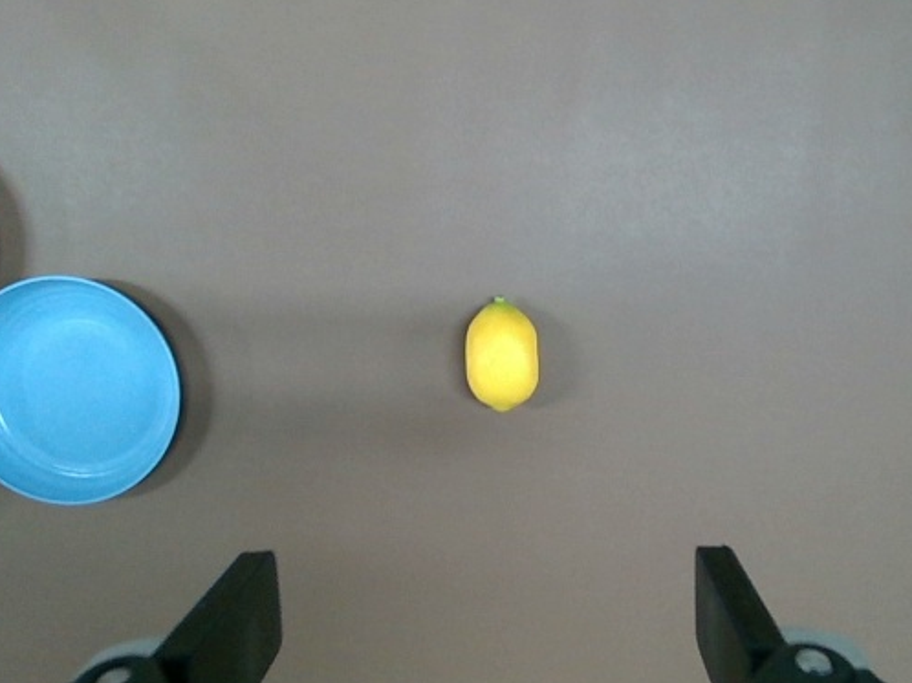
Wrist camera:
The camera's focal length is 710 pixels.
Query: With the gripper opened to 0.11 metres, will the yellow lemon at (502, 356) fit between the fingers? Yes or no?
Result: Yes.
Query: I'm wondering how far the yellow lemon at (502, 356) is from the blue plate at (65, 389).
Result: 0.389 metres.
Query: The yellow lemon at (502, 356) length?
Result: 0.089 metres.
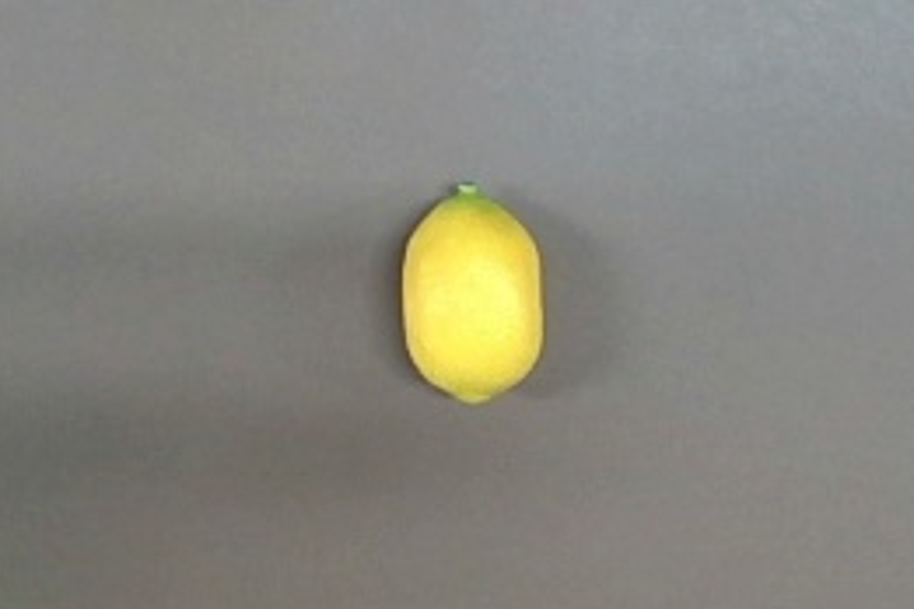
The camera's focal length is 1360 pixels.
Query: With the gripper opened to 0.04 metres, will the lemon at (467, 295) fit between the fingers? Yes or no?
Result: No.
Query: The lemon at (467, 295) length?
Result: 0.090 metres.
